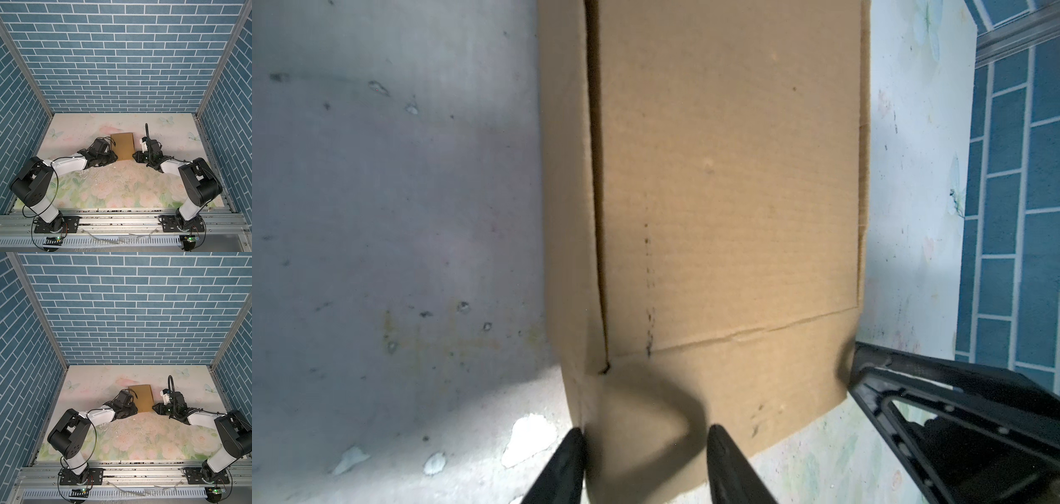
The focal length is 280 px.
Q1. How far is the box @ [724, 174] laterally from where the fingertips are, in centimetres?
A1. 2.8 centimeters to the right or so.

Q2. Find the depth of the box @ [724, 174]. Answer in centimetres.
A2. It's about 9.6 centimeters away.

